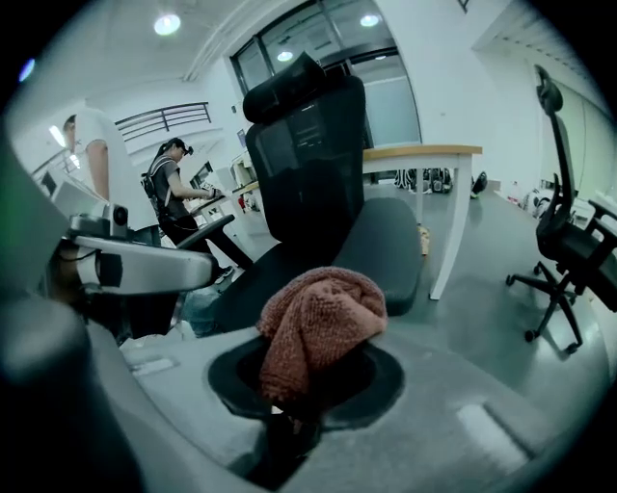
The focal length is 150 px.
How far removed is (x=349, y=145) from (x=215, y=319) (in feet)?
2.359

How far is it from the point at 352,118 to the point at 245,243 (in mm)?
2099

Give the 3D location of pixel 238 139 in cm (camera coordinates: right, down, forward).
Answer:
(-181.7, -282.4, 298.5)

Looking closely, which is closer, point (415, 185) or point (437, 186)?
point (437, 186)

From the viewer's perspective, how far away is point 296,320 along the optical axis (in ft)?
0.250

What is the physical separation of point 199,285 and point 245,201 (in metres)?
4.316

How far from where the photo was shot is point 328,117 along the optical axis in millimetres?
355

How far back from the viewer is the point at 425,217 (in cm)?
133.9

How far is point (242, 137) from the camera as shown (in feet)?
9.594

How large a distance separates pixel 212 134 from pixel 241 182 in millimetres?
1689

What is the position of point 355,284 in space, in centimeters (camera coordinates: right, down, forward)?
(2.9, 2.3, 9.1)

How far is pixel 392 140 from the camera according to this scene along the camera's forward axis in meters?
2.059

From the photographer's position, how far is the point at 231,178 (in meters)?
3.837

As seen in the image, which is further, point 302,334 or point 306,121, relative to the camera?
point 306,121

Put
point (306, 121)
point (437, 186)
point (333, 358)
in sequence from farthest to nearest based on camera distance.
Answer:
point (437, 186) > point (306, 121) > point (333, 358)

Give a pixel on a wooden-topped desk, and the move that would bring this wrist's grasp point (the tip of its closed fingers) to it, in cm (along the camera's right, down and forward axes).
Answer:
(425, 151), offset (33.5, -33.1, 19.6)

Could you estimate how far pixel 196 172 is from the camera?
451.4 cm

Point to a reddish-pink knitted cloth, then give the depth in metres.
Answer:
(324, 323), 0.074 metres

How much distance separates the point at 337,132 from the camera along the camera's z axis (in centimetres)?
36.4
